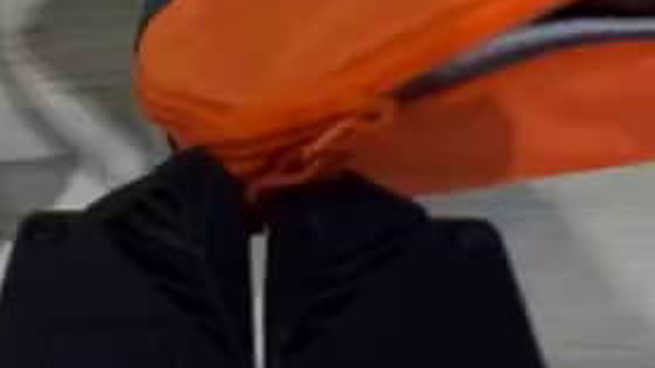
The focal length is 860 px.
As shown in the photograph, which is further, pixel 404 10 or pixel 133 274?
pixel 404 10

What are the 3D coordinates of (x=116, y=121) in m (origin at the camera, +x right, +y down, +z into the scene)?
(-0.071, -0.021, 0.284)

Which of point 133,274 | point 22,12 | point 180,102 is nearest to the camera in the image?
point 133,274

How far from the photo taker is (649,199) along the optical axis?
0.32 metres

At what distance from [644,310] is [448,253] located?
0.710 ft

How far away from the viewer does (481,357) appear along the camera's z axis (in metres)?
0.12

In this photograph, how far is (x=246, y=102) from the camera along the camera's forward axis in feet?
0.60

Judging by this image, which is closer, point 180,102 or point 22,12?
point 180,102

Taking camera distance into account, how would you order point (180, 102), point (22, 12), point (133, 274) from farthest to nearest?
1. point (22, 12)
2. point (180, 102)
3. point (133, 274)

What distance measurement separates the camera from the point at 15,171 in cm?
28.8

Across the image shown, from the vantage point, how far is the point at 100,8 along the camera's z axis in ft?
0.88

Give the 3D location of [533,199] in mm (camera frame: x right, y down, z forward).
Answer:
(72, 5, 312)

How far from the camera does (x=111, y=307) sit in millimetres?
129

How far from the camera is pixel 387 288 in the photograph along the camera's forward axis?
0.449ft

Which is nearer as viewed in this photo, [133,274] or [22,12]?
[133,274]

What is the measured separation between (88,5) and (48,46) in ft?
0.06

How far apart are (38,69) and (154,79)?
0.313 ft

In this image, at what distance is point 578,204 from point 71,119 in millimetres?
179

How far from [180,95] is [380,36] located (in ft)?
0.15

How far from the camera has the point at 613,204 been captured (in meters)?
0.32

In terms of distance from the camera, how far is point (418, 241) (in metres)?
0.15

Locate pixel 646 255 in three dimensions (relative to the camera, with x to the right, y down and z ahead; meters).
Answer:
(0.114, 0.025, 0.326)

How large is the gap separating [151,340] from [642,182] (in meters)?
0.23
